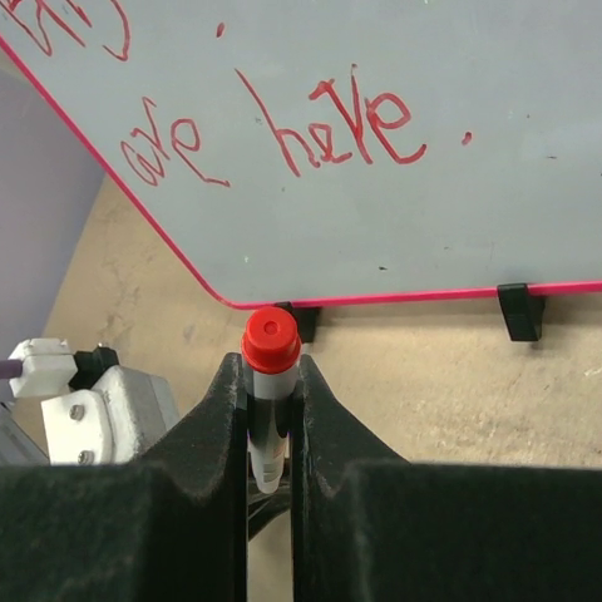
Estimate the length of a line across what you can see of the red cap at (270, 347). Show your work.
True size: about 1.3 cm
Edge pixels: (270, 307), (270, 373)
Size in pixels = 373 - 307 = 66 px
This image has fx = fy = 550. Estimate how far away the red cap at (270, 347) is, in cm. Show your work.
Distance from the camera = focal length * true size / size in pixels = 550 * 1.3 / 66 = 10.8 cm
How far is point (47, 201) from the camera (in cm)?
73.2
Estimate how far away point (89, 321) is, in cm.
63.9
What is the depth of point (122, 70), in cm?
28.3
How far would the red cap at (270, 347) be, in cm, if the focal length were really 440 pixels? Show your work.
Distance from the camera = focal length * true size / size in pixels = 440 * 1.3 / 66 = 8.7 cm
